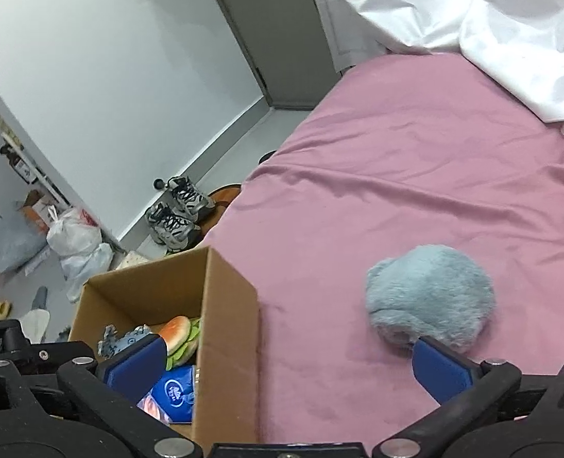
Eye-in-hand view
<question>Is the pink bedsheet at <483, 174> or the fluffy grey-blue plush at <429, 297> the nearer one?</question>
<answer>The fluffy grey-blue plush.</answer>
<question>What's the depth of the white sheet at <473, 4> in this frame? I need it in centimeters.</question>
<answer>52 cm.</answer>
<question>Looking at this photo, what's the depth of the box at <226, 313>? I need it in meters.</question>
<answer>0.28 m.</answer>
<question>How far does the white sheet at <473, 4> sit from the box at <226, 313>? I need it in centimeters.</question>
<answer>63 cm.</answer>
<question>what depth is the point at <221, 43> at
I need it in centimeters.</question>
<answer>143 cm.</answer>
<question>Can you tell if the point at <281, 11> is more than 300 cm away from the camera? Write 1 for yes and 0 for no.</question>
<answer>0</answer>
